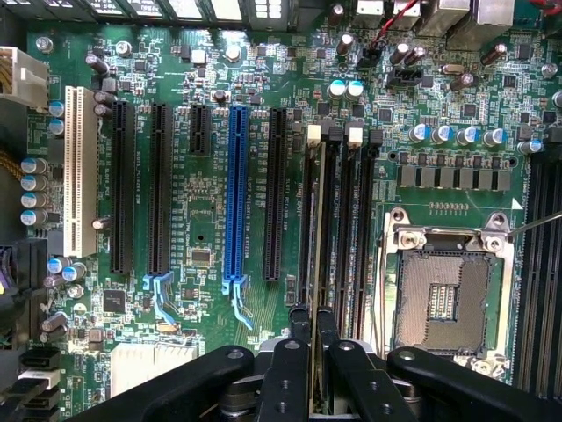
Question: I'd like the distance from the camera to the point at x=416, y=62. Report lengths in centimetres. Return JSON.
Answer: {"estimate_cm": 18.4}

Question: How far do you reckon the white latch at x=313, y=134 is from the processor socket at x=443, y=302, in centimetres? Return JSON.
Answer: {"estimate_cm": 11.8}

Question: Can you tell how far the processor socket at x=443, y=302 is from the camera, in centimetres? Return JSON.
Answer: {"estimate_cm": 19.2}

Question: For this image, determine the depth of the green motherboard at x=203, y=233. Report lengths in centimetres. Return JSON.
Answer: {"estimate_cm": 19.1}

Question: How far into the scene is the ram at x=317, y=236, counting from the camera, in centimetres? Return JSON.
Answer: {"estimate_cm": 18.4}

